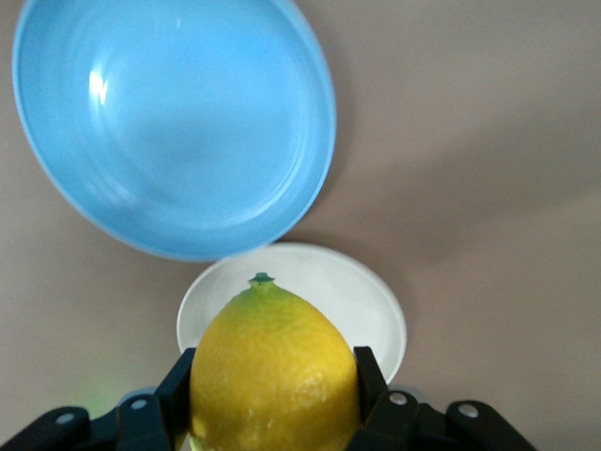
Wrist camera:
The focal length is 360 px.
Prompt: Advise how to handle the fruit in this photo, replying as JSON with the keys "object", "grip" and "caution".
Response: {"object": "lemon", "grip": "hold it around its sides with gentle, even pressure", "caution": "avoid squeezing hard enough to bruise it or break the skin"}

Prompt: What's the range from the camera to the lemon at (x=271, y=371), in meters?
Response: 0.115 m

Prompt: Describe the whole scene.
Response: A yellow lemon with a greenish tip sits between the black jaws of a gripper. Beyond it are a round white dish and a larger, shiny blue dish, both on a plain beige-grey surface.

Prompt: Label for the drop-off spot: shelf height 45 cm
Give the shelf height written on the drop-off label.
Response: 45 cm

Prompt: Range to the point at (x=27, y=238), in meters?
Response: 0.317 m

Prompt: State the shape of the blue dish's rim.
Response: The blue dish's rim is round.

Prompt: What's the 3D distance the point at (x=459, y=136) to the lemon at (x=271, y=371), in meters?
Response: 0.215 m

